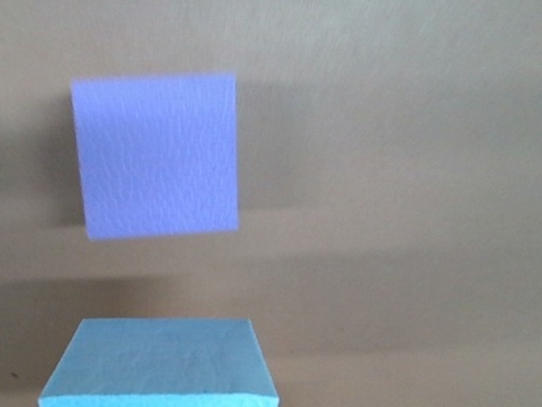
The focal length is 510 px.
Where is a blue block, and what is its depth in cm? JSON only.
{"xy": [158, 159], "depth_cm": 18.3}
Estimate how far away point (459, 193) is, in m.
0.263
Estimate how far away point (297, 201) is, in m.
0.259
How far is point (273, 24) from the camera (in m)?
0.230
